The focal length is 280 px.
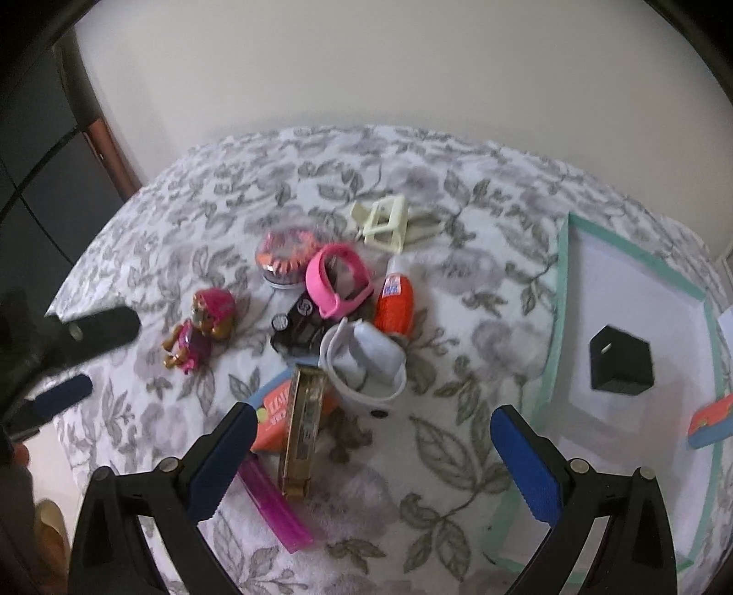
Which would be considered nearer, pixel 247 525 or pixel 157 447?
pixel 247 525

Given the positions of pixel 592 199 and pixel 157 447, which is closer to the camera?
pixel 157 447

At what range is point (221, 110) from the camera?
0.485m

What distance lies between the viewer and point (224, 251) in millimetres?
274

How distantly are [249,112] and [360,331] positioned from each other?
64.0cm

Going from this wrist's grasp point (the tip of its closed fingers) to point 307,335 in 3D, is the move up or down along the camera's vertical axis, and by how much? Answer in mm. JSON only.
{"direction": "up", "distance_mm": 28}

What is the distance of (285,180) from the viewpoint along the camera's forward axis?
13.33 inches

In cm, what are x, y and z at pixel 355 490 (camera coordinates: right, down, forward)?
(-1.0, 10.2, 14.9)

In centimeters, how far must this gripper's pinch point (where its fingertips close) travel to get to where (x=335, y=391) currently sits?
2.9

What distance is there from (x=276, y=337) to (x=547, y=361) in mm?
190

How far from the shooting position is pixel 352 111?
41.5 cm

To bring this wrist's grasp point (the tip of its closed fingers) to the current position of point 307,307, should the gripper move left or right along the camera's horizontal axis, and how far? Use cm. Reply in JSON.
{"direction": "left", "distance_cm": 4.5}

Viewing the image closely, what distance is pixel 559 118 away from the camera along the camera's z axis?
27.3 centimetres

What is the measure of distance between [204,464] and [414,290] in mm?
187

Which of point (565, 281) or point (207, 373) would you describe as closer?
point (565, 281)

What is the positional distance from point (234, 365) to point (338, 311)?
3.88 inches

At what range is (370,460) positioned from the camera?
15.9 centimetres

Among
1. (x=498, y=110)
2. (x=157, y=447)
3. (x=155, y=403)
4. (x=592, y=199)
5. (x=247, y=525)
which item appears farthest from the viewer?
(x=498, y=110)

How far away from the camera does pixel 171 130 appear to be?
57.4cm

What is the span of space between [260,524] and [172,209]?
0.481 m

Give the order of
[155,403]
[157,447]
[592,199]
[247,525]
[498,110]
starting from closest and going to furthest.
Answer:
[247,525]
[157,447]
[155,403]
[592,199]
[498,110]

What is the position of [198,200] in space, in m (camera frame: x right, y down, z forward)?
(-0.278, -0.196, 0.360)

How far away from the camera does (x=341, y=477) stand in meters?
0.154

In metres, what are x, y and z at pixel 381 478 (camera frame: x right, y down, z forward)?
(0.006, 0.094, 0.152)

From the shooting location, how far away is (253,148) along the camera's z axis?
1.438ft

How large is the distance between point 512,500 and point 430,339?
0.407 ft

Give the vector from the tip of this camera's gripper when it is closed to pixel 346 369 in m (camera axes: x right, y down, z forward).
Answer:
(-0.018, -0.005, 0.061)
